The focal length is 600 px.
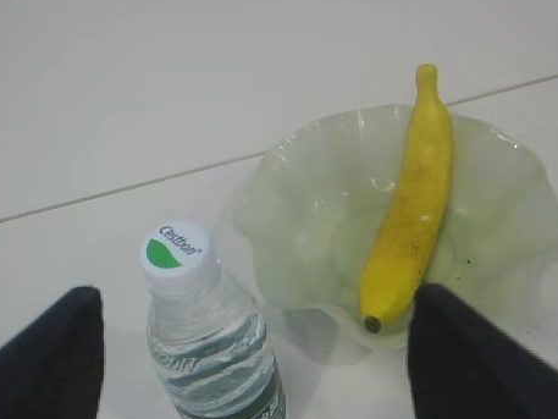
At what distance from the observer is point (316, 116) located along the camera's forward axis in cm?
58.7

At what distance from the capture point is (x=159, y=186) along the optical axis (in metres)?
0.544

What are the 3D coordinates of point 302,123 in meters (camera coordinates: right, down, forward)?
(0.023, -0.083, 0.581)

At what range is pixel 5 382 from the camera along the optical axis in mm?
83

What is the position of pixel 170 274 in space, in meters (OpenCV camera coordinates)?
(-0.044, 0.026, 0.242)

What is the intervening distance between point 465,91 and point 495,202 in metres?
0.173

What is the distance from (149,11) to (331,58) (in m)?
0.281

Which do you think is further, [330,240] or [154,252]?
[330,240]

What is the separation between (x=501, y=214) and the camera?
0.444 m

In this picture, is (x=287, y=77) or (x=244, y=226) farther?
(x=287, y=77)

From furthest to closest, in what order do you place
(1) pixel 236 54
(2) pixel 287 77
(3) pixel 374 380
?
(1) pixel 236 54 > (2) pixel 287 77 > (3) pixel 374 380

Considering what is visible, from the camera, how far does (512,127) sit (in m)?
0.540

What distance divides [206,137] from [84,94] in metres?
0.177

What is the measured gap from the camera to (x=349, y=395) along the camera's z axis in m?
0.388

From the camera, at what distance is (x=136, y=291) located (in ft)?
1.520

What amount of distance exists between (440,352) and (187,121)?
529 millimetres

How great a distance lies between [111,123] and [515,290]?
42.2 centimetres

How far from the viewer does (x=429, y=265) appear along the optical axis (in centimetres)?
43.9

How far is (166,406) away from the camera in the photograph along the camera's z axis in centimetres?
39.6

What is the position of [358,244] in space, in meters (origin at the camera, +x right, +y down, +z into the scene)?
(0.061, 0.027, 0.467)

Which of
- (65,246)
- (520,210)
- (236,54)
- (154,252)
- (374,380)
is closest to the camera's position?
(154,252)

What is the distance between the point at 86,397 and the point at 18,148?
55.8 cm

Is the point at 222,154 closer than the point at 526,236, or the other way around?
the point at 526,236
